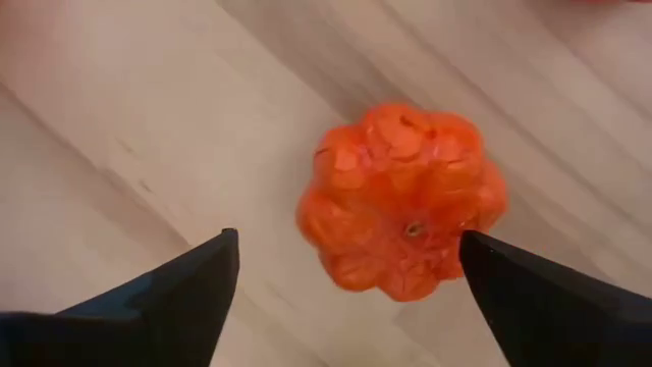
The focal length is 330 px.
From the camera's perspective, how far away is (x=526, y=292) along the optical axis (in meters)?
0.076

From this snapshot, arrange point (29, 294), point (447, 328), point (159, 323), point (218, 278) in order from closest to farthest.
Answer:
point (159, 323) → point (218, 278) → point (447, 328) → point (29, 294)

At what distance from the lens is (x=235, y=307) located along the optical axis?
0.615 feet

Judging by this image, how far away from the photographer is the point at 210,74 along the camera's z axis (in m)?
0.167

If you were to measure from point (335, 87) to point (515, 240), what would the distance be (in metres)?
0.115

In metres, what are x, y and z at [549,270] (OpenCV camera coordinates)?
(0.052, 0.019, 0.075)

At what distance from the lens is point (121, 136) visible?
17.9 centimetres

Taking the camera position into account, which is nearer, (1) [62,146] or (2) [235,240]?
(2) [235,240]

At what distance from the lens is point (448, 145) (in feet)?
0.344

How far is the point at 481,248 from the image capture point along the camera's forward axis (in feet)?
0.308

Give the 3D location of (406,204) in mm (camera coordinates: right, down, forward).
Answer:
(28, 6, 111)

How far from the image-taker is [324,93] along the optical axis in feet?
0.528

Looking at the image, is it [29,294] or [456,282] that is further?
[29,294]

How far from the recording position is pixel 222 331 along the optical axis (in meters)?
0.191

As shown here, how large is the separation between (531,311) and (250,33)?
159 millimetres

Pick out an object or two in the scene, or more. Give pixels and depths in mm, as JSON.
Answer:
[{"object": "ribbed orange-red tomato", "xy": [402, 215], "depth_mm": 113}]

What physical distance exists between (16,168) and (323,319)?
19.9cm

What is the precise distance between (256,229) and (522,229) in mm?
134
